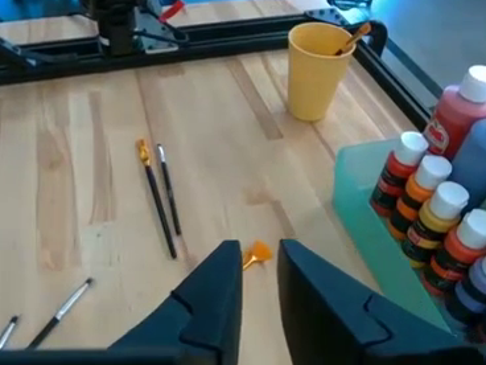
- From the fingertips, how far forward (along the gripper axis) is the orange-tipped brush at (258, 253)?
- 291 mm
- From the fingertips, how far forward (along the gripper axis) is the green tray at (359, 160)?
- 341 mm
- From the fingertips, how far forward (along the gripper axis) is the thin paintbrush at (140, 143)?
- 423 mm
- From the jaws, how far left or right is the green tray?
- right: 130 mm
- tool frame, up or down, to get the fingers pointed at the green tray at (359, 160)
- down
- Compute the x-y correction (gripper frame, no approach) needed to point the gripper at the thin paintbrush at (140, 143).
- left: 118 mm and down: 80 mm
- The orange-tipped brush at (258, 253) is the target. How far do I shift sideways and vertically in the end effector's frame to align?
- right: 20 mm and down: 160 mm
